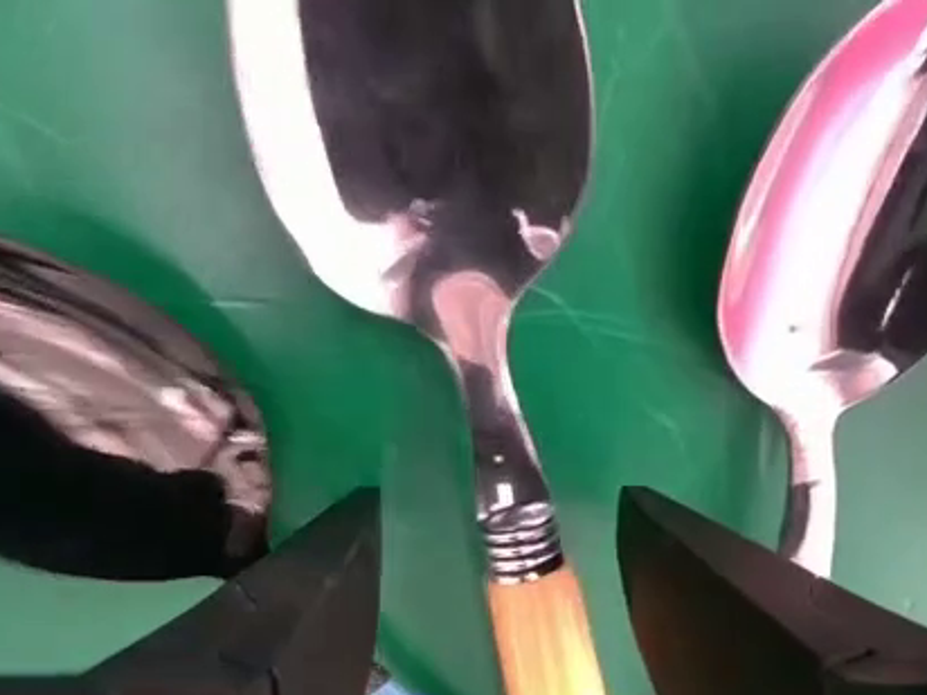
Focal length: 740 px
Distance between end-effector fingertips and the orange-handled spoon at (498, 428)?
It measures 18 mm.

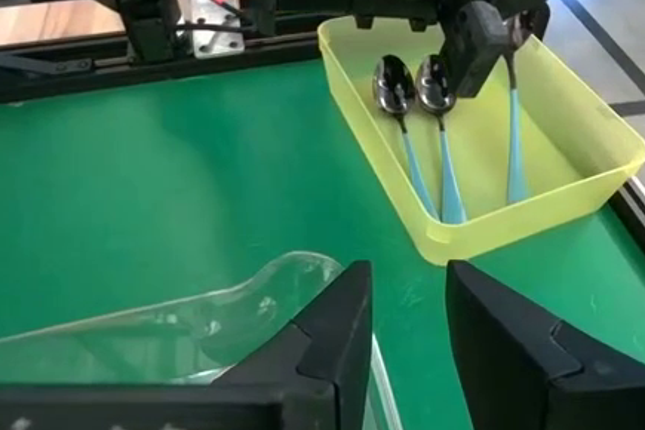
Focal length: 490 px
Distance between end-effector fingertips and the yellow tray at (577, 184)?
It measures 271 mm.

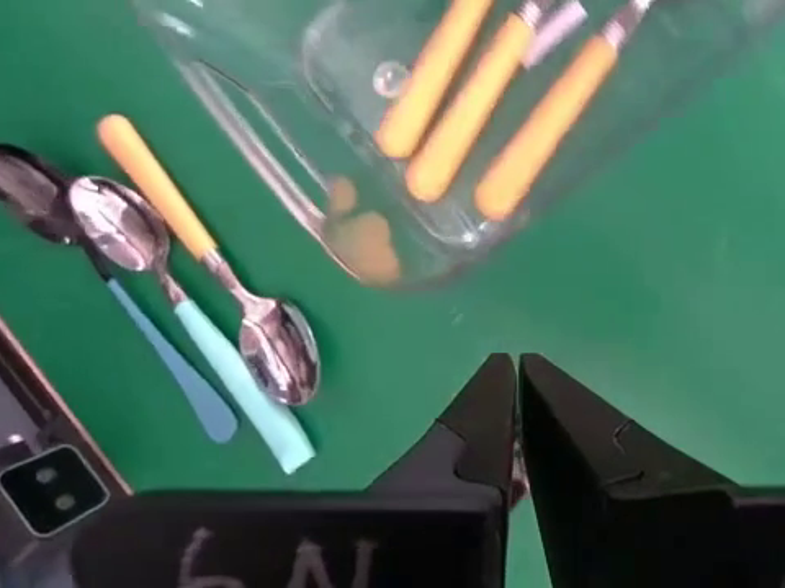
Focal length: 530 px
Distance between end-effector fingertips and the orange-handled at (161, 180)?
It measures 260 mm.

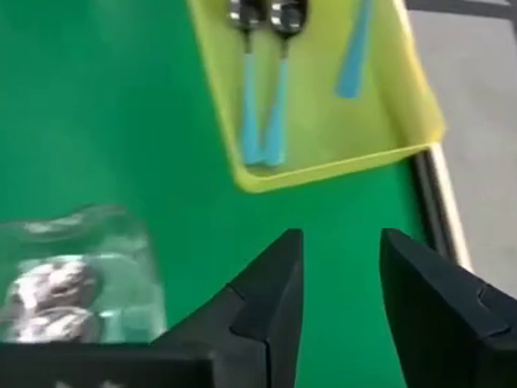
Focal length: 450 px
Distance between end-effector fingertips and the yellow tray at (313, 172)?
It measures 256 mm.

